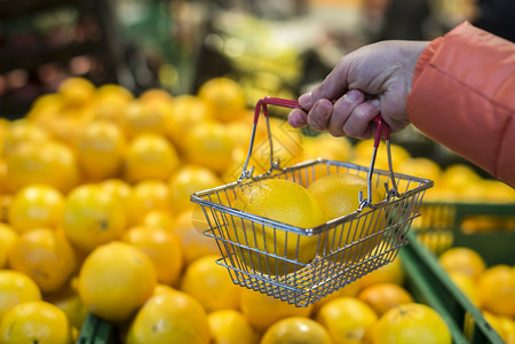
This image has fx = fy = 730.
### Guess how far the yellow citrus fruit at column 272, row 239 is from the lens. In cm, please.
About 46.4 centimetres

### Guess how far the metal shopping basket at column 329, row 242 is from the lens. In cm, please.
About 47.6 centimetres

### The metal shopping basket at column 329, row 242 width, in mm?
About 132 millimetres

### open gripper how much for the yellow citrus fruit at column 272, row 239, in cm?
About 6.1 centimetres

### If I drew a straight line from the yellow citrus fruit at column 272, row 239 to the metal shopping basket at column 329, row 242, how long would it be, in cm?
About 3.9 centimetres

